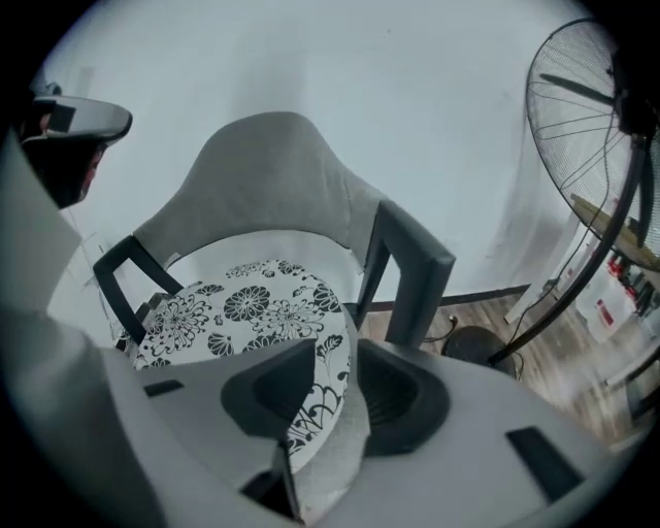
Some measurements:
Tell me which of the point at (284,127) and the point at (377,168) sits nearer to the lens. Reply in plain English.
Answer:
Comparing the point at (284,127) with the point at (377,168), the nearer to the camera is the point at (284,127).
So how far is the cushion @ (248,308) from the point at (356,119)? Reply in plain English.
Answer:
Between the cushion @ (248,308) and the point at (356,119), the distance is 49.1 centimeters.
What's the depth to the cushion @ (248,308)? Reply in plain English.
Answer:
As far as I can tell, the cushion @ (248,308) is 25.0 centimeters from the camera.
For the log: distance between the point at (284,127) and the point at (292,298)? Reply in plain English.
Answer:
The real-world distance between the point at (284,127) and the point at (292,298) is approximately 34.1 centimeters.
how far between the point at (341,127) and the point at (377,168)
Reply in plain English.
Answer:
The distance separating the point at (341,127) and the point at (377,168) is roughly 14.4 centimeters.
Which has more distance from the camera: the point at (320,121) or the point at (462,327)? Reply in plain English.
Answer:
When the point at (462,327) and the point at (320,121) are compared by camera distance, the farther is the point at (462,327).
Estimate the real-world distance between the point at (320,121) and the point at (462,327). Reply in plain English.
Answer:
The direct distance between the point at (320,121) and the point at (462,327) works out to 104.3 centimeters.
Of the point at (292,298) and the point at (356,119), which lies nearer to the camera? Reply in plain English.
Answer:
Weighing the point at (292,298) against the point at (356,119) for camera distance, the nearer is the point at (292,298).
